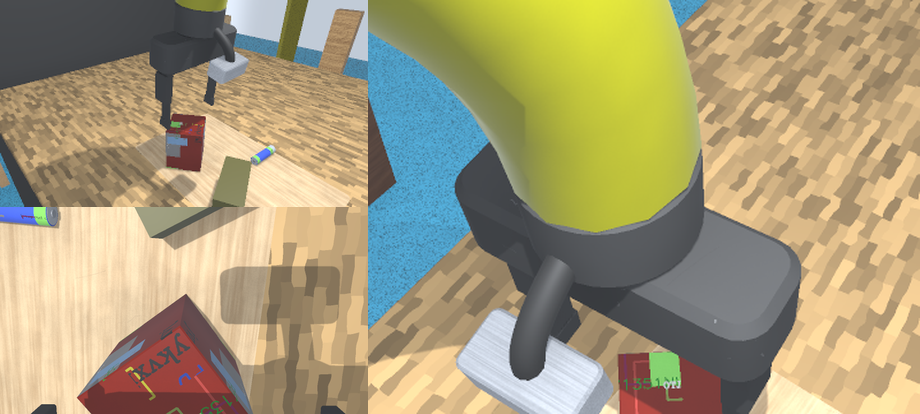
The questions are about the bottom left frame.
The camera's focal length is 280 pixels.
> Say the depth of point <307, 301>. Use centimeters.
Close to 22.6 centimeters.
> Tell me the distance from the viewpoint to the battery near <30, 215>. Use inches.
Approximately 7.9 inches.
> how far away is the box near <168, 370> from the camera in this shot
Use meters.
Looks like 0.146 meters.
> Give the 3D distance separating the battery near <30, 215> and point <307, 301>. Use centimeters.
Roughly 21.8 centimeters.
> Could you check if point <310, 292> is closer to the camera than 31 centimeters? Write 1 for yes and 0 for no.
1
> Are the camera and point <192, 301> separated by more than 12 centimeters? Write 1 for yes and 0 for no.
1
